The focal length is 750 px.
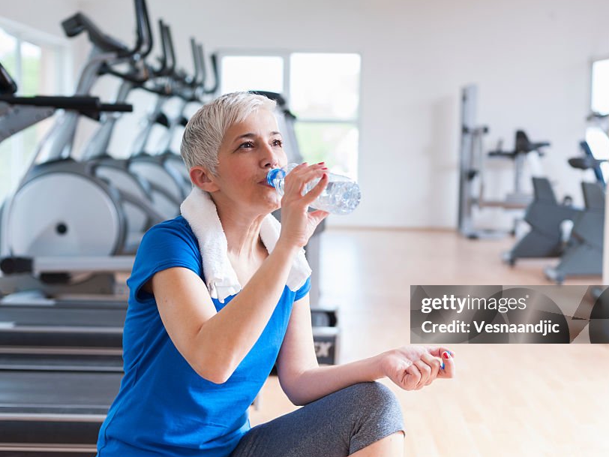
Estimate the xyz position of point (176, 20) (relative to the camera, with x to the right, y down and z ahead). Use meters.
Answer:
(-1.47, -2.40, 8.77)

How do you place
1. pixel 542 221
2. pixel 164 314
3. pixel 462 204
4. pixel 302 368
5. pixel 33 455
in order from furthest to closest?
pixel 462 204 > pixel 542 221 > pixel 33 455 > pixel 302 368 > pixel 164 314

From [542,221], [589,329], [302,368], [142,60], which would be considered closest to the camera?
[302,368]

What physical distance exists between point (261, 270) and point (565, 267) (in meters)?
4.42

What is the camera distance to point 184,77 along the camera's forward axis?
596cm

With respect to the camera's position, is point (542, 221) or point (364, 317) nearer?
point (364, 317)

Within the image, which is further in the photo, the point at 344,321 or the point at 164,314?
the point at 344,321

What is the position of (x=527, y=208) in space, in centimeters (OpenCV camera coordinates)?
(178, -16, 594)

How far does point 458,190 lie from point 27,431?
7.19m

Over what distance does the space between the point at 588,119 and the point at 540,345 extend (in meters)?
3.00

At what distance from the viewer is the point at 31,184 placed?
13.6 feet

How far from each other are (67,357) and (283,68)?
6479 mm

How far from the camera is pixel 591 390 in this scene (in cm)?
279

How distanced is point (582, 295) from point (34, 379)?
11.9 ft

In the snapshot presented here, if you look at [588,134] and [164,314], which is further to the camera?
[588,134]

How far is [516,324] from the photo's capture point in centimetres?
342

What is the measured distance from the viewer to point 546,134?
27.8 ft

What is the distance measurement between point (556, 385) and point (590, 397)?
0.58 ft

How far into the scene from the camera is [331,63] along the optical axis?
344 inches

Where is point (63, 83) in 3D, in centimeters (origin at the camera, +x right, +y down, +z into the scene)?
(-260, -157, 826)

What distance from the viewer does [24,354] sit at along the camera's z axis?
2713 mm

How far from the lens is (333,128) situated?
8822 millimetres

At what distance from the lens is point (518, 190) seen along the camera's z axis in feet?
24.8
